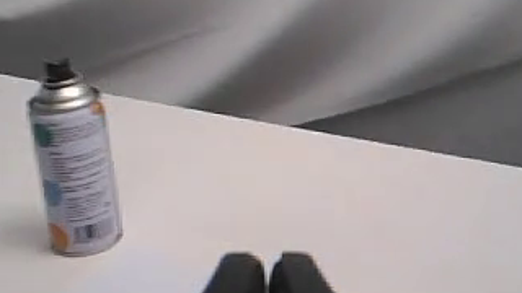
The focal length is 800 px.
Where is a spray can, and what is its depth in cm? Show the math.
Location: (66, 111)
Endpoints: (57, 62), (91, 254)
Apparent size = √((91 − 57)² + (254 − 62)²) = 195 px
Real size ≈ 15.8 cm
Depth = focal length × real size ÷ apparent size = 800 × 15.8 ÷ 195 = 64.8 cm
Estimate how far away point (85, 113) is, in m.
0.621
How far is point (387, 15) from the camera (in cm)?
102.7
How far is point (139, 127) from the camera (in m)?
0.910
